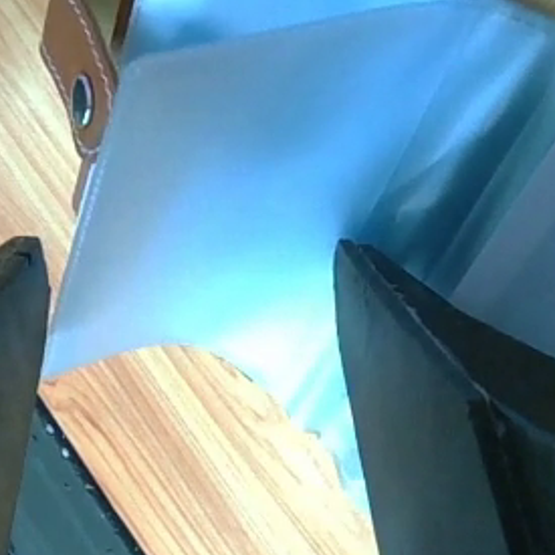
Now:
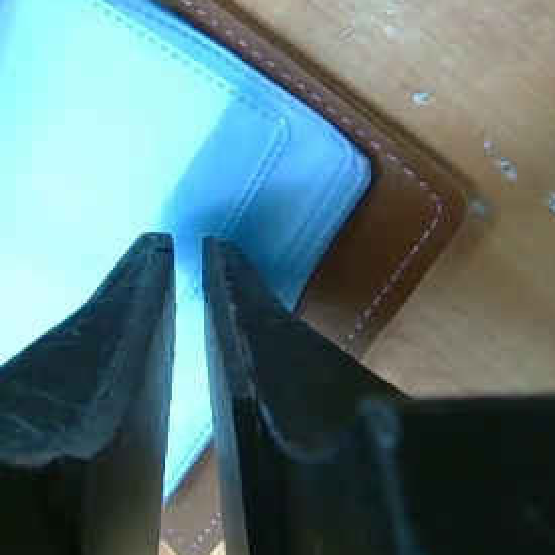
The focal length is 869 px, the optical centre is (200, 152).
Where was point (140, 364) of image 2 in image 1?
on the gripper
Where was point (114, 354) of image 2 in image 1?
on the gripper
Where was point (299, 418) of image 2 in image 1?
on the gripper
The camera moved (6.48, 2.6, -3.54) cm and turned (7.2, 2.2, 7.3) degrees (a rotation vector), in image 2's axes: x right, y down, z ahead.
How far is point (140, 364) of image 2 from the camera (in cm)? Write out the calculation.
Match in image 1: it moves with the camera, so can't triangulate
Estimated depth ≈ 9.0 cm
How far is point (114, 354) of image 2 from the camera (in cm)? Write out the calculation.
Match in image 1: it moves with the camera, so can't triangulate
Estimated depth ≈ 9.1 cm
